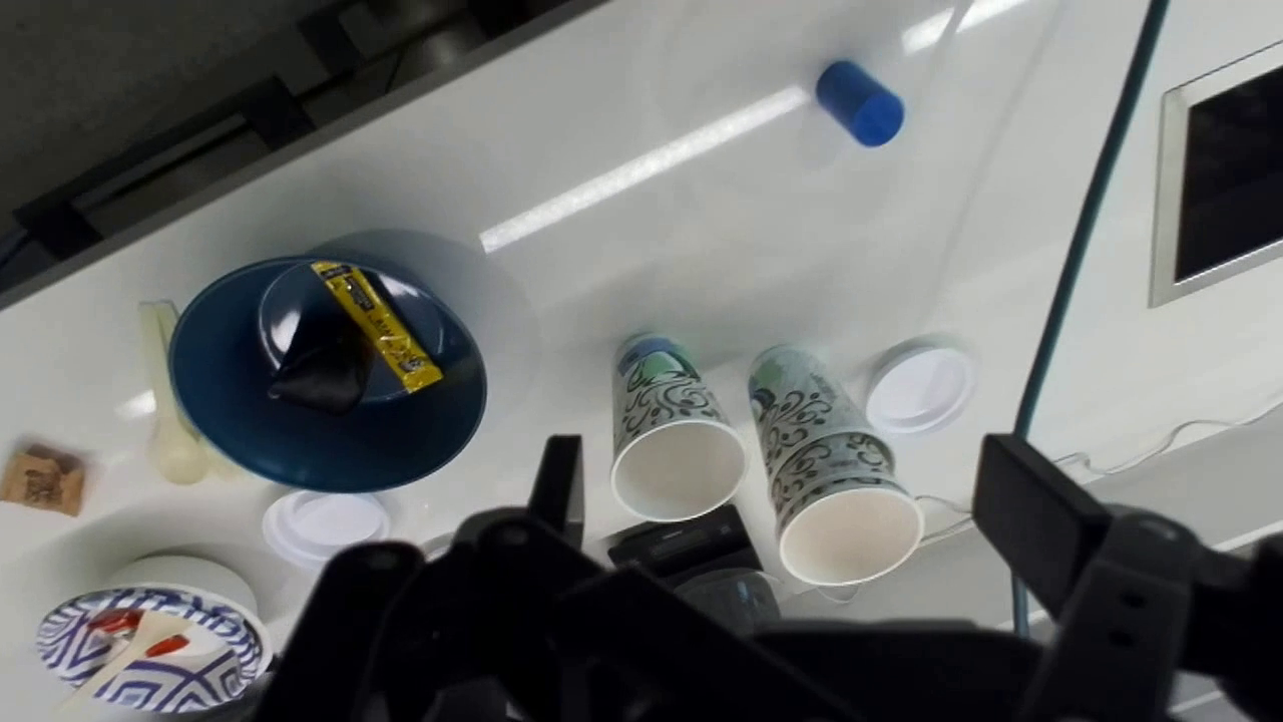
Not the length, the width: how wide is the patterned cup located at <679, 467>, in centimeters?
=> Close to 7.4 cm.
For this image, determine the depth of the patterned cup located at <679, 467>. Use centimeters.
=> About 46.3 cm.
